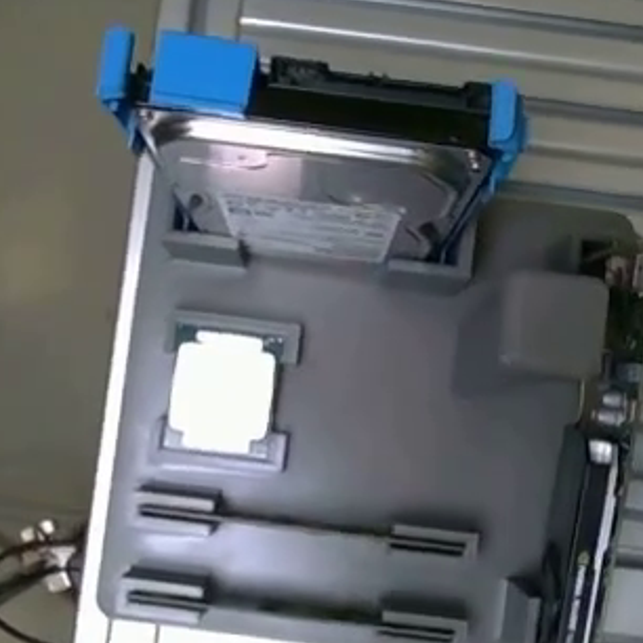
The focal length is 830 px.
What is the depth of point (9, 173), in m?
1.26
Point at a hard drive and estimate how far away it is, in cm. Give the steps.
Pixel: (297, 158)
Edge pixels: (125, 129), (494, 186)
Size in the image = sqrt((494 - 125)**2 + (186 - 129)**2) = 373 px
Actual size ~ 10.8 cm
Depth = focal length * actual size / size in the image = 830 * 10.8 / 373 = 24.0 cm
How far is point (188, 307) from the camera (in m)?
0.36
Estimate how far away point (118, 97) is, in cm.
21.4
